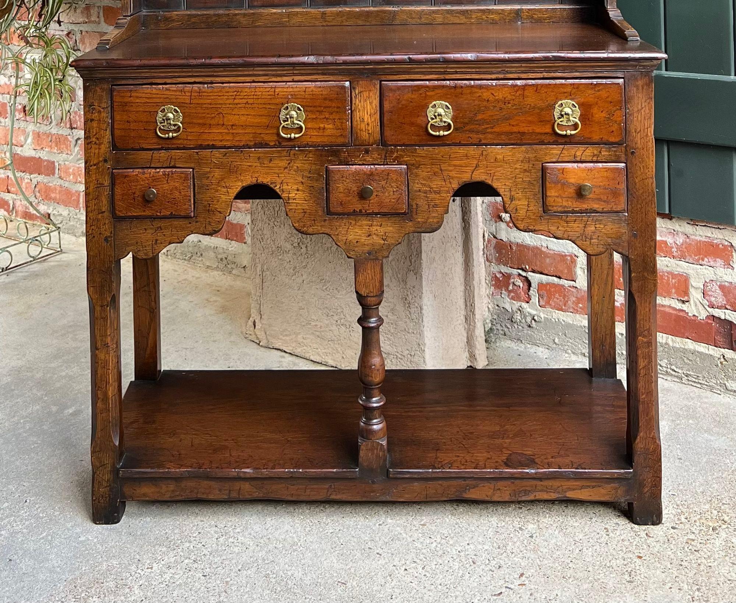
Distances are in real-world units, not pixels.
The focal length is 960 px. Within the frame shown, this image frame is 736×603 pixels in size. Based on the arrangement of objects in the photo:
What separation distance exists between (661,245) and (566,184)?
0.94 meters

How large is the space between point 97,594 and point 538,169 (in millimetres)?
1196

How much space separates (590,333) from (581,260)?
0.47 meters

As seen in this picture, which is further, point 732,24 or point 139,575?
point 732,24

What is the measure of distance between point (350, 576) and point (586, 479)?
547 mm

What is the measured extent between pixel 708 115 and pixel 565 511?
1.12 metres

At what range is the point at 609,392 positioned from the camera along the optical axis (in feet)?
7.85

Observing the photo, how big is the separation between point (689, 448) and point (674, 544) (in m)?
0.46

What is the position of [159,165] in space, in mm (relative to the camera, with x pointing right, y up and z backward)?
(-420, 275, -1933)

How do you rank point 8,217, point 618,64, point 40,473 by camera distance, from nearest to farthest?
point 618,64 < point 40,473 < point 8,217

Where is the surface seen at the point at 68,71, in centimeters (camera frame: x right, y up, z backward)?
(-124, 95, -398)

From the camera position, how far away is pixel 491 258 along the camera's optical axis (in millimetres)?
3098

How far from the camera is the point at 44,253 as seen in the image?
417cm

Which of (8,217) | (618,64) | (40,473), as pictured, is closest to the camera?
(618,64)

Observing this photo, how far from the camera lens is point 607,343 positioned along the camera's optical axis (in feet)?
8.09

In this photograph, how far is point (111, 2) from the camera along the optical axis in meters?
3.76

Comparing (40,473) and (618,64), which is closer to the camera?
(618,64)

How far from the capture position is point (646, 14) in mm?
2578

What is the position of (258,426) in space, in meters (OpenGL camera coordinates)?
(-0.26, -0.29, -2.25)

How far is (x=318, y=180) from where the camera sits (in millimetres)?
1937

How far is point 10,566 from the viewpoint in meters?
1.95

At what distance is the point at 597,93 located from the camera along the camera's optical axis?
1.88m

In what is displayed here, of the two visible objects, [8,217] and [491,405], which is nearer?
[491,405]
